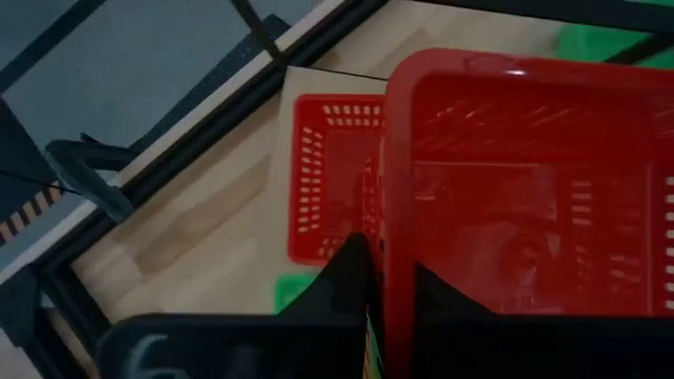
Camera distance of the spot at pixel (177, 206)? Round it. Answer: 0.33 m
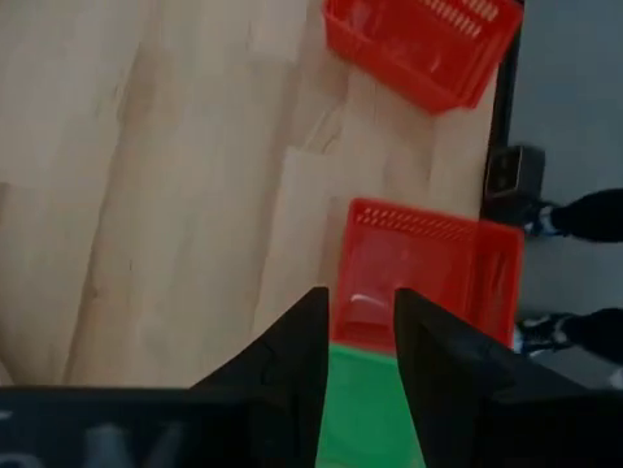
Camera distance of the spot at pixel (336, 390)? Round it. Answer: 0.37 m
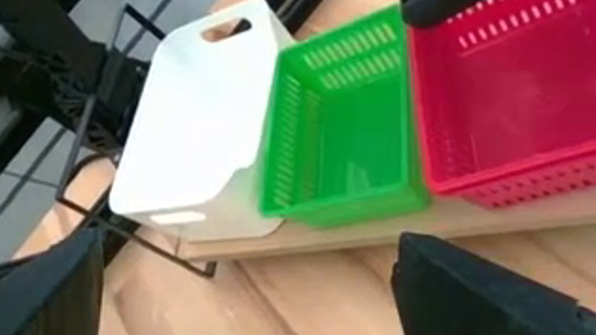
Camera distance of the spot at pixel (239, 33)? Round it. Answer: 0.57 m
